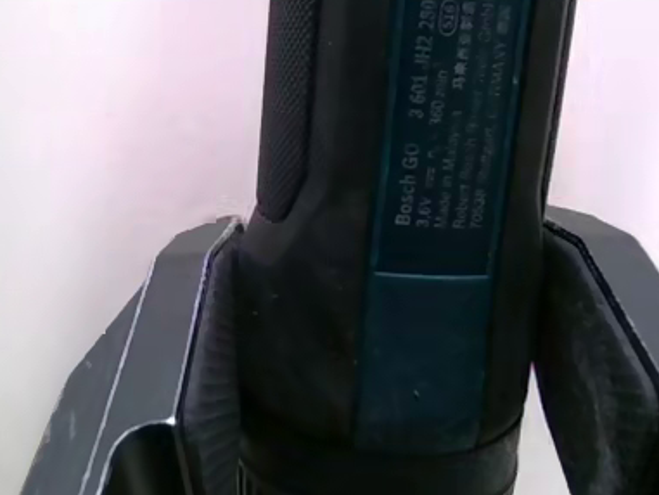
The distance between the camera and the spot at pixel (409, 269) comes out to 0.072 m.
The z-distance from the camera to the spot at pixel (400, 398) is 0.077 m.
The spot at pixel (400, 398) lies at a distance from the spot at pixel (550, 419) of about 0.020 m.
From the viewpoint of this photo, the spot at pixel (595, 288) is 0.070 m away.
